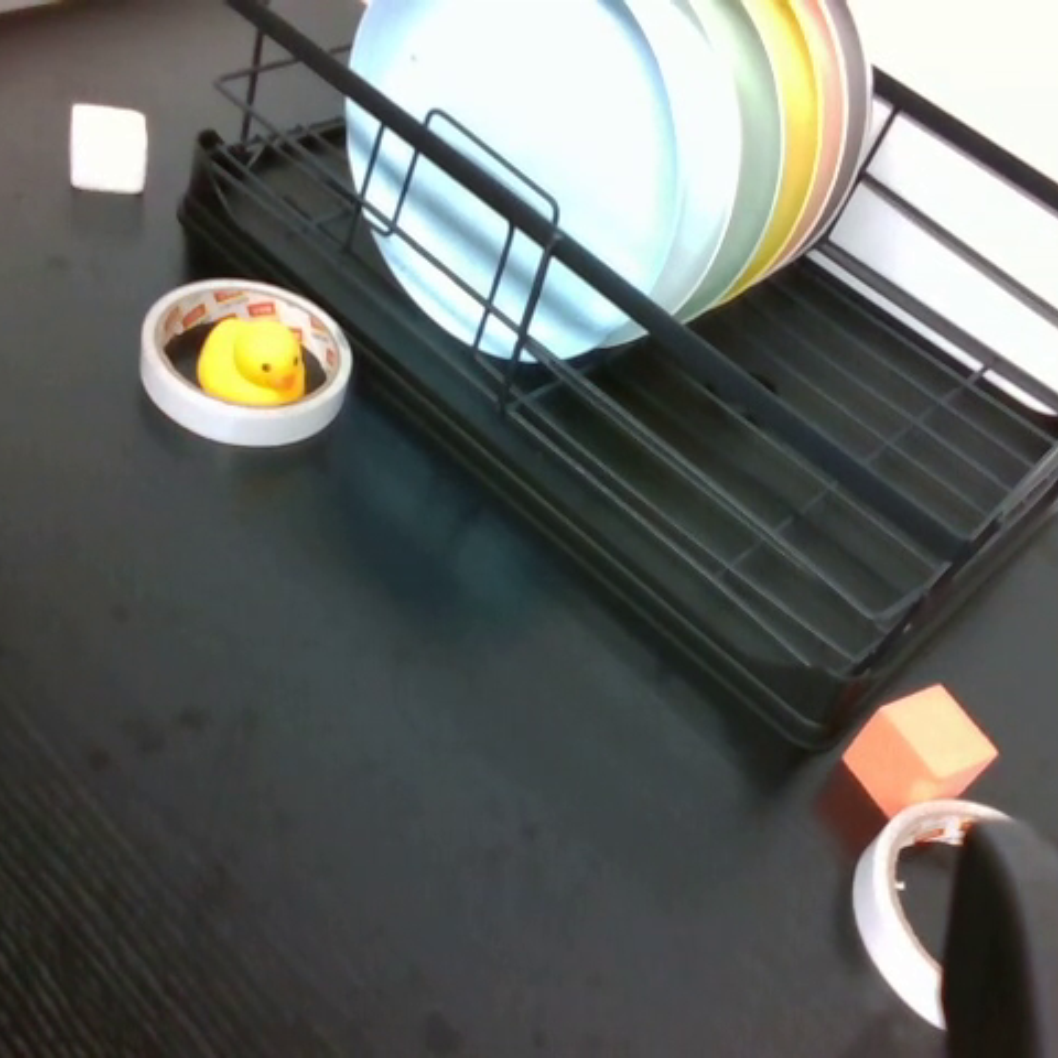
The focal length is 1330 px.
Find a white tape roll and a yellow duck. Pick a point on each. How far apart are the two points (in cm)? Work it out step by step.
White tape roll: at (201, 303), depth ≈ 61.1 cm
Yellow duck: at (250, 358), depth ≈ 58.5 cm
Offset in the image plane ≈ 4.0 cm
Depth offset = 61.1 - 58.5 = 2.6 cm
Total distance = √(offset in the image plane² + depth offset²) = √(4.0² + 2.6²) = 4.8 cm
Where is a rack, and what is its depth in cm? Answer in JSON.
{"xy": [706, 441], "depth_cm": 65.6}
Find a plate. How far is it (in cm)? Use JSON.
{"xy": [554, 82], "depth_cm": 57.6}
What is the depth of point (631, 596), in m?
0.58
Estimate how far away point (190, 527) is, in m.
0.54
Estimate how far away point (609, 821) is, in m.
0.50
